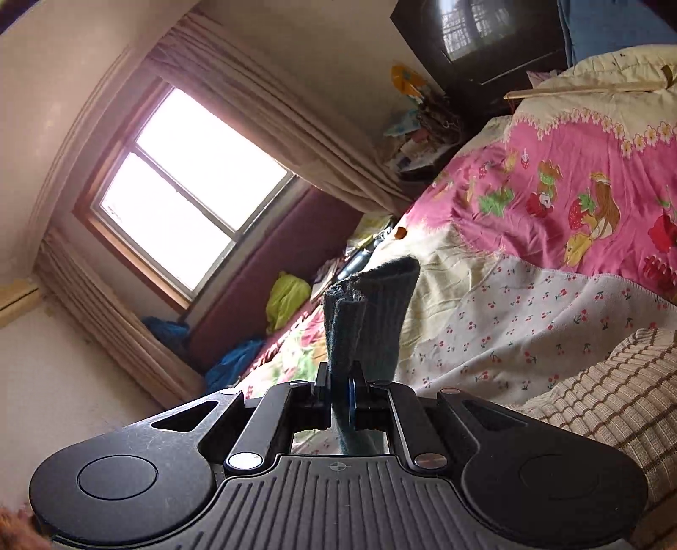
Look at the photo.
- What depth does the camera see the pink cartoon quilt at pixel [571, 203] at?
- 36.6cm
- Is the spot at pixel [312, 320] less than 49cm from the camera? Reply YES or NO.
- NO
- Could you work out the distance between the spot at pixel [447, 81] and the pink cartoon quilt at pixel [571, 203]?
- 84.4cm
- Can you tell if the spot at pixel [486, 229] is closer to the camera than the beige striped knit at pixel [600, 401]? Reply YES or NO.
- NO
